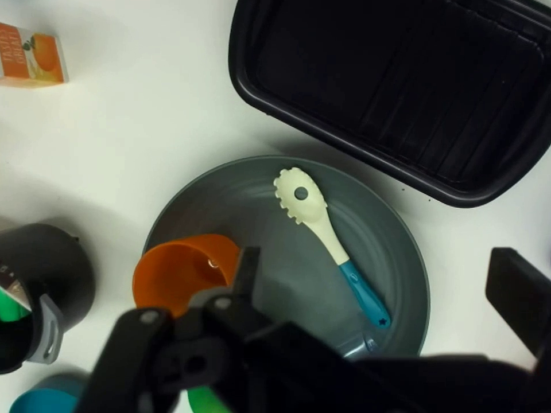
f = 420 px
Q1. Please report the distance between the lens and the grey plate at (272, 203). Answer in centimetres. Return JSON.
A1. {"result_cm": 37.2}

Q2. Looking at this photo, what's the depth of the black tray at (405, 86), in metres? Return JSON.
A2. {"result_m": 0.337}

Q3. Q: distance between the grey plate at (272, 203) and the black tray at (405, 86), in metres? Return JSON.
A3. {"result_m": 0.147}

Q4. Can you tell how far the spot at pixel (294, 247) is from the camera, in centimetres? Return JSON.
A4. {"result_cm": 37.8}

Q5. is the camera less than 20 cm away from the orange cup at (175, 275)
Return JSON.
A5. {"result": false}

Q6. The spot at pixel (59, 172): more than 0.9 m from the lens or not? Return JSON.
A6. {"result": false}

